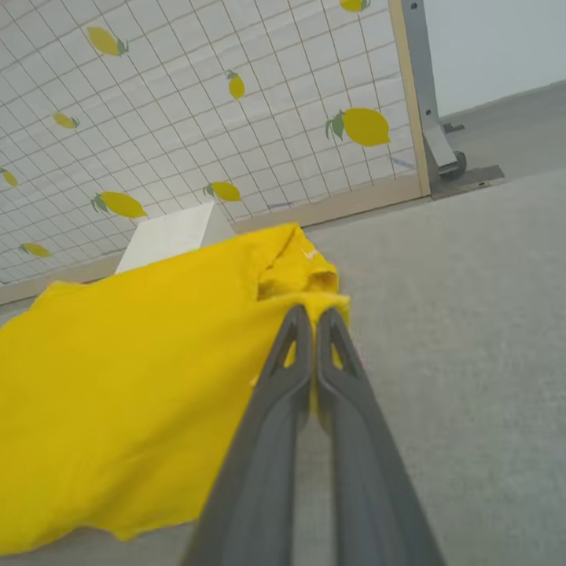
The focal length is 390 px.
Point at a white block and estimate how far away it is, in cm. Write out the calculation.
Pixel: (174, 231)
Opposite edges: (127, 247), (227, 217)
Size in pixels = sqrt((227 - 127)**2 + (247 - 217)**2) = 104 px
Physical size ~ 24.6 cm
Distance = focal length * physical size / size in pixels = 390 * 24.6 / 104 = 92.2 cm
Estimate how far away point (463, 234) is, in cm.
28.3
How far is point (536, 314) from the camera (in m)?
0.22
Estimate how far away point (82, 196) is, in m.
0.90
